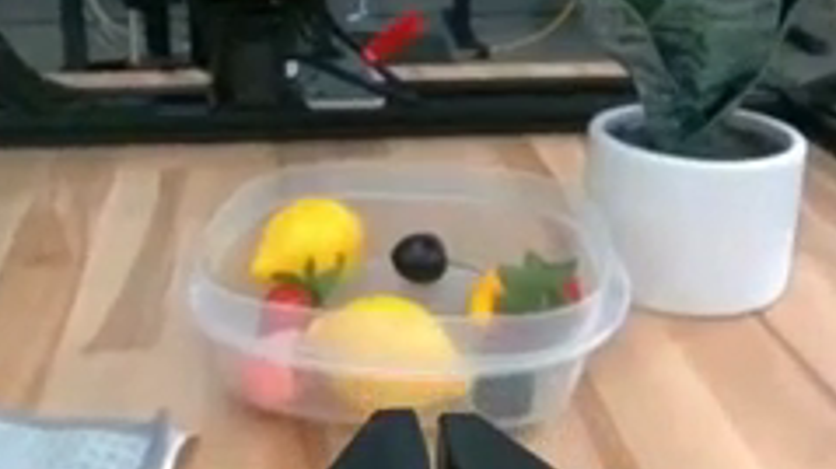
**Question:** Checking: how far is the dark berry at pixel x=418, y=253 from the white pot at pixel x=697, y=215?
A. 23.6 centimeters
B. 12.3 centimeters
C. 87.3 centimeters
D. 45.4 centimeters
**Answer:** B

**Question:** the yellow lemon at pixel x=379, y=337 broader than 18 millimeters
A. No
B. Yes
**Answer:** B

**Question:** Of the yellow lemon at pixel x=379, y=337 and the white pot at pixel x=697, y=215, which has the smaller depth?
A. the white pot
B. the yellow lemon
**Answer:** B

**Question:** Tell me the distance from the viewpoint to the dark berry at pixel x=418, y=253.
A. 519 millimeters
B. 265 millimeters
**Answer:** A

